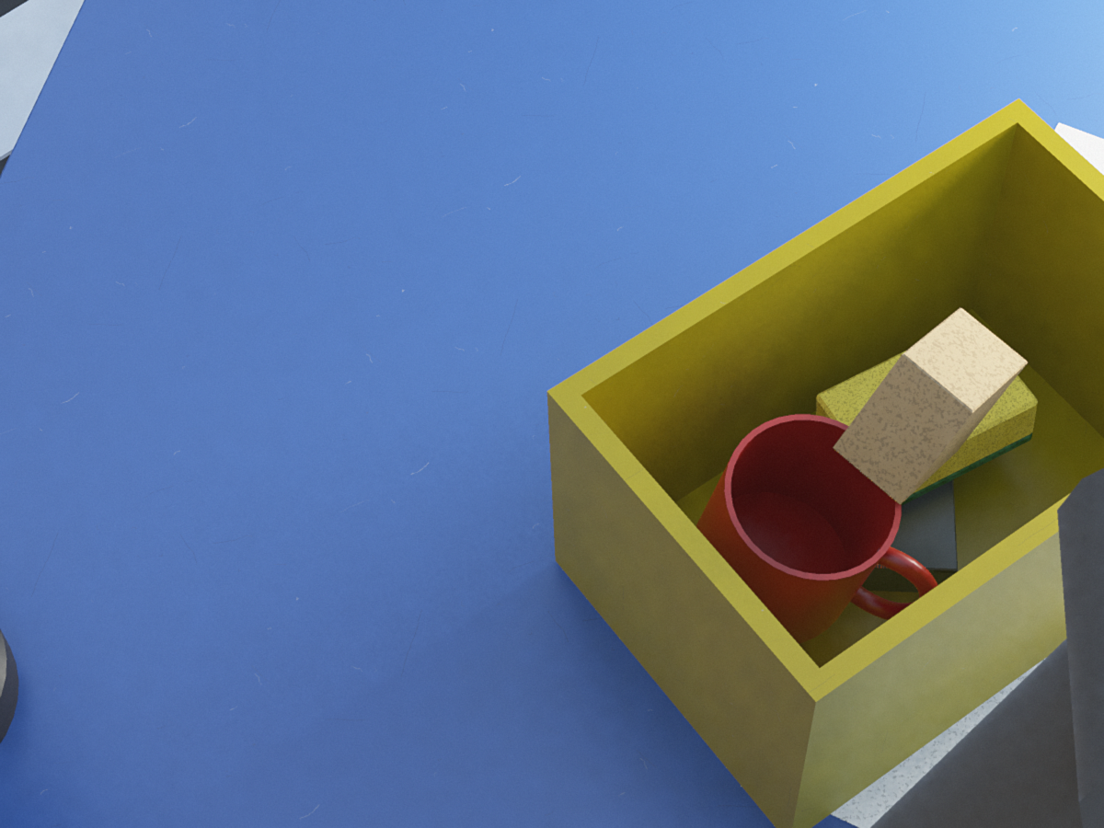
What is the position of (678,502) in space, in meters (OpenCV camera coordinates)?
(0.069, 0.049, 1.188)

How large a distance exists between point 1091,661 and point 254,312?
765 mm

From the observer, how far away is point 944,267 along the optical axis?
118.4cm

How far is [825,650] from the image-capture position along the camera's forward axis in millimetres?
1138

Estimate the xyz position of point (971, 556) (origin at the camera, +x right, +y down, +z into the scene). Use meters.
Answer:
(0.225, 0.076, 1.166)

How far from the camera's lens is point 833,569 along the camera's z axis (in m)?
1.13

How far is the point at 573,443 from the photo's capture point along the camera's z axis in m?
1.04

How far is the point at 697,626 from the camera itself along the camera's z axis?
1026mm

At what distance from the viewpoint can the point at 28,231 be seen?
4.273ft

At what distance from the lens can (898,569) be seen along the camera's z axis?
1.05 m

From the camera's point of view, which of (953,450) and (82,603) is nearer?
(953,450)

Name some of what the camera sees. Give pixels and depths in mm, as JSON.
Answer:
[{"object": "mug", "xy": [806, 526], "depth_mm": 1136}]

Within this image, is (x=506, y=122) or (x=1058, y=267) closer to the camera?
(x=1058, y=267)

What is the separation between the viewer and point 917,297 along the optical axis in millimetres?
1192

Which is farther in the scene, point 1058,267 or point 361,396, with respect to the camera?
point 361,396

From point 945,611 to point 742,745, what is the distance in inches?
5.88

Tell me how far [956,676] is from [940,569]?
0.09 meters
